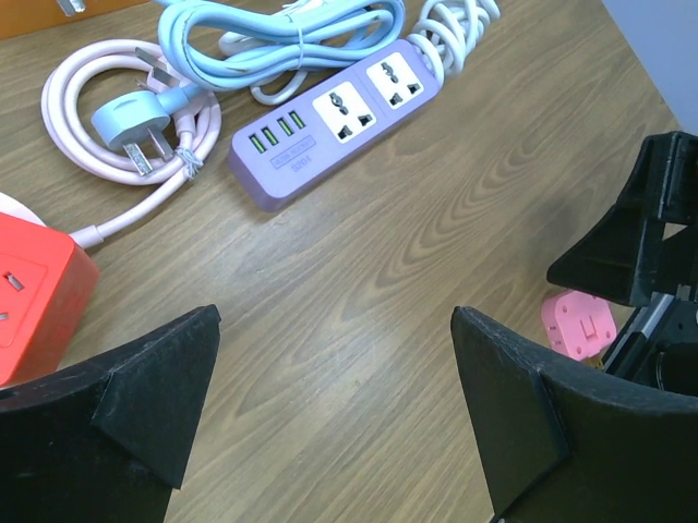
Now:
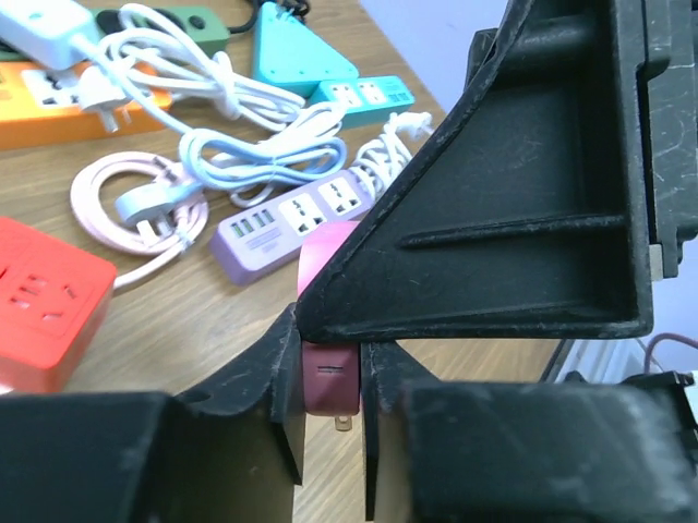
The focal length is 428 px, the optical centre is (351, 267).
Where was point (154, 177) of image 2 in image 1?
[146, 74]
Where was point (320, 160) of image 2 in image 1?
[367, 28]
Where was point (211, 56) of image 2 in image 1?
out of view
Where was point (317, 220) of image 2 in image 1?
[364, 120]
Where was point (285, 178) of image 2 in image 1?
[319, 60]
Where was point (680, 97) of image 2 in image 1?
out of view
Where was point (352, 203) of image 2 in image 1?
[412, 89]
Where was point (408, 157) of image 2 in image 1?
[494, 13]
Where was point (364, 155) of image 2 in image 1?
[431, 13]
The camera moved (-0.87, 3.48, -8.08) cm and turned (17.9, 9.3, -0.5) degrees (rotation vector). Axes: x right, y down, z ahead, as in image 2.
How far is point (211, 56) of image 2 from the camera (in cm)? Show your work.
Match in image 1: out of view, so can't triangulate
Depth by eye ≈ 44.3 cm
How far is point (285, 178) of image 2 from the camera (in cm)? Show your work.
Match in image 1: (319, 60)
Lens distortion: small
With the camera's turn undone = (319, 60) rotated by (-17.9, -9.3, 0.5) degrees = (255, 204)
Disparity in x = 255 − 285 = -30 px
Pixels from centre = 255 − 351 = -96 px
Depth = (focal length × move right − pixels from centre × move ahead) / disparity = (428 × (-0.87) − (-96) × (-8.08)) / (-30) = (-372.36 − 775.68) / (-30) = -1148.04 / (-30) = 38.3 cm
